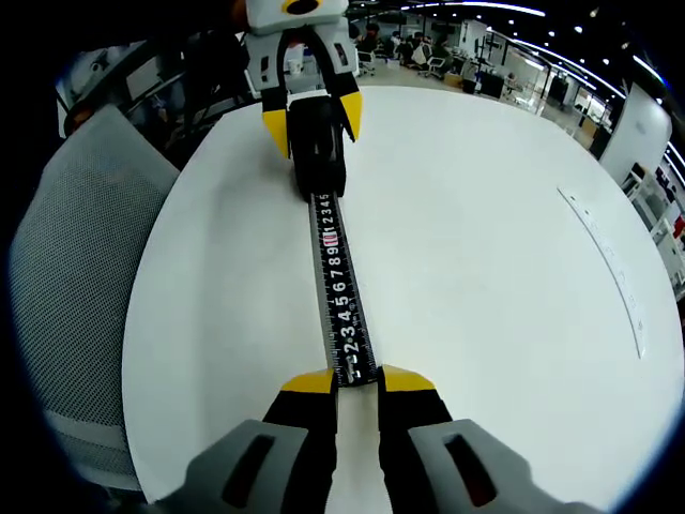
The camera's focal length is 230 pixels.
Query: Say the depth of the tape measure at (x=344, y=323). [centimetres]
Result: 12.9 cm.
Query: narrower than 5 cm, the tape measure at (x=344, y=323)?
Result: Yes.
